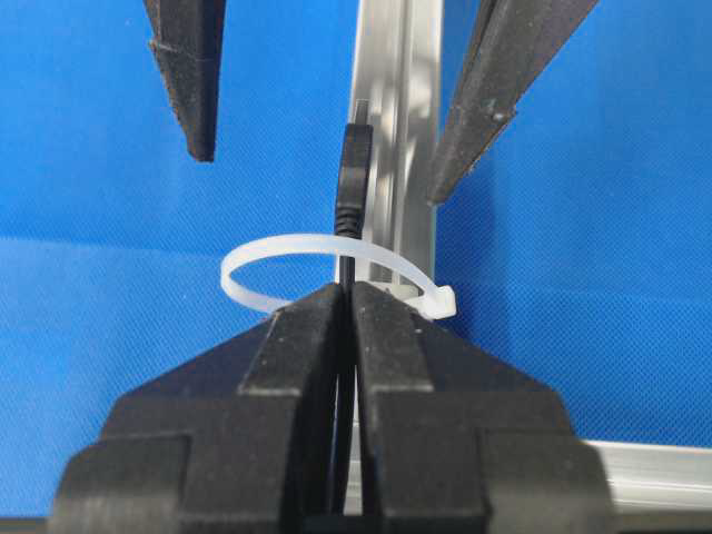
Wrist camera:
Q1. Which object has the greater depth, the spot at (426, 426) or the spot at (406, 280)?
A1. the spot at (406, 280)

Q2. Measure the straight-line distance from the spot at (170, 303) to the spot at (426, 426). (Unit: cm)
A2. 17 centimetres

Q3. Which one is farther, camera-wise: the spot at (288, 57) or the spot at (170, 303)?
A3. the spot at (288, 57)

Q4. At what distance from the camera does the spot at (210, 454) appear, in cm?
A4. 7 centimetres

